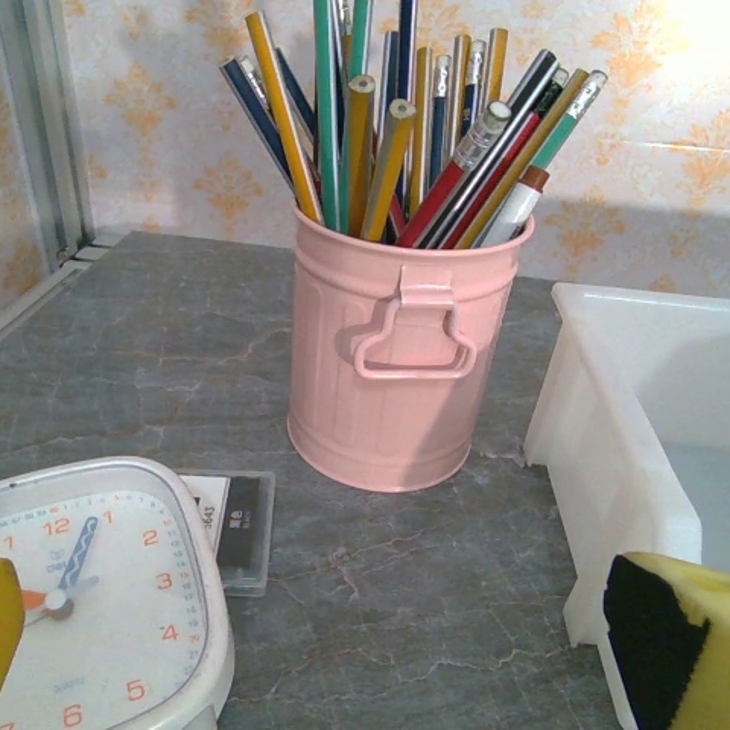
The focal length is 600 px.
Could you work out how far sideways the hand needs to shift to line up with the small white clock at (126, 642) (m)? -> left by 0.049 m
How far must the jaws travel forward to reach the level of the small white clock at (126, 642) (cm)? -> about 4.4 cm
